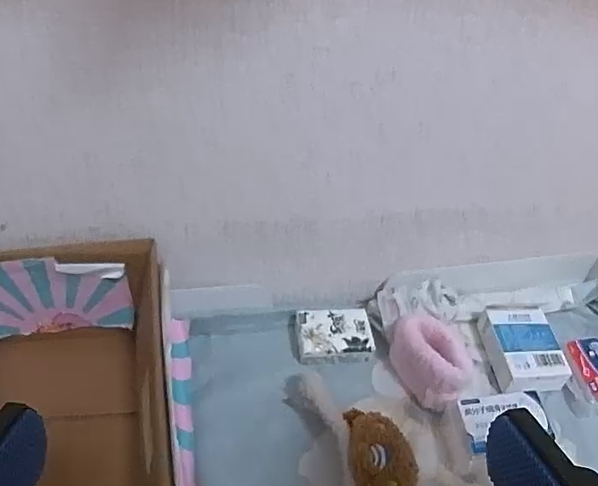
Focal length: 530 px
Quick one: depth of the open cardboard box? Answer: approximately 32.5 cm
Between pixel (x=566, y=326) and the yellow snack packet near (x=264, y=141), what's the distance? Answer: I can't answer that: there isn't a yellow snack packet in the photo.
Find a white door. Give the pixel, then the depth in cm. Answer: The camera can't see the white door from here.
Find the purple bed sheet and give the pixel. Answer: This photo doesn't show any purple bed sheet.
